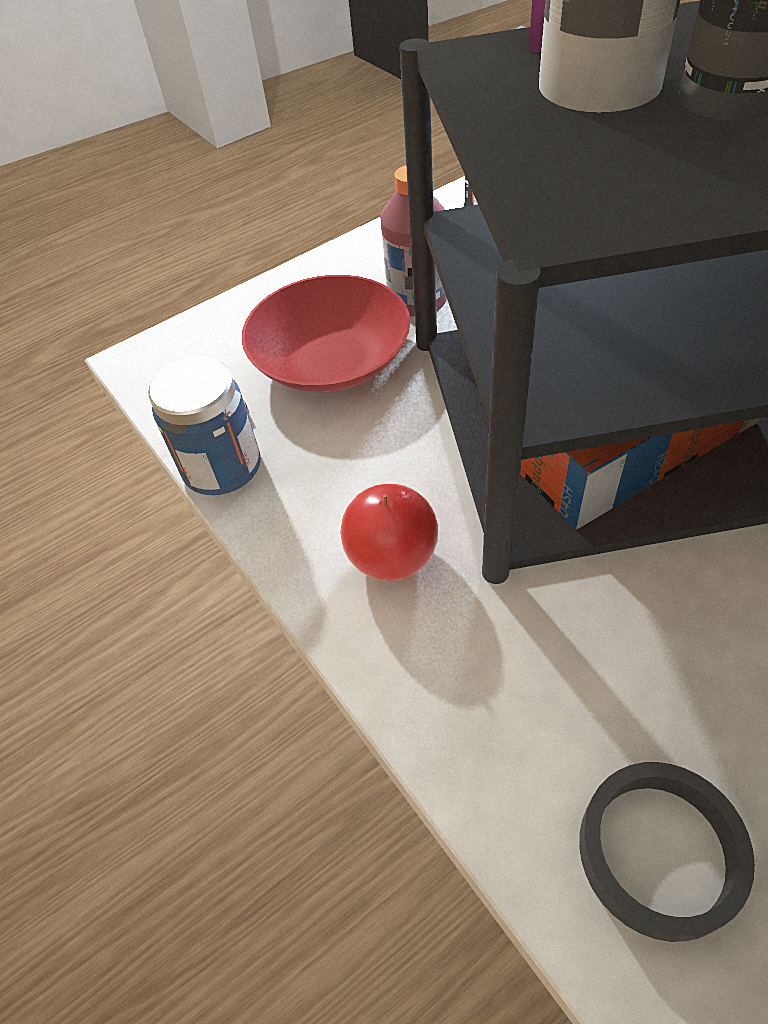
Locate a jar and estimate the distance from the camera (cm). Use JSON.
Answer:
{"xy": [205, 425], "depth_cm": 57.6}

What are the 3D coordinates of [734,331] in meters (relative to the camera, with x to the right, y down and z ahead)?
(0.242, -0.125, 0.510)

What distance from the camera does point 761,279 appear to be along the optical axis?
0.541 m

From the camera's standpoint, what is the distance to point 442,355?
2.338ft

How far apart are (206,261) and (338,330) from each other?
5.528ft

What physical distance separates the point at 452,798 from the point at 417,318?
1.434 ft

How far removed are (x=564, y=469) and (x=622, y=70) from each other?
25.5 cm

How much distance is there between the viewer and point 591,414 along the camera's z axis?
474 mm

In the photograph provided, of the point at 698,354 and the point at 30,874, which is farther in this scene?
the point at 30,874

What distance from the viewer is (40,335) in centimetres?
210.5

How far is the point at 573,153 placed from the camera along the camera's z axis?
1.376 ft

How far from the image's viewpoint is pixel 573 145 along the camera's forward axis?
1.393ft

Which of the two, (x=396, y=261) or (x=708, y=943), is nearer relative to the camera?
(x=708, y=943)

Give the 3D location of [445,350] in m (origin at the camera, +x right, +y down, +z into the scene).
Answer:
(0.060, -0.157, 0.717)

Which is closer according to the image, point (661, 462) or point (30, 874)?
point (661, 462)

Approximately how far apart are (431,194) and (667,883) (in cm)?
52.7

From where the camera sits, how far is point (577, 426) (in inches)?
18.46

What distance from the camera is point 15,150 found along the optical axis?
2727 mm
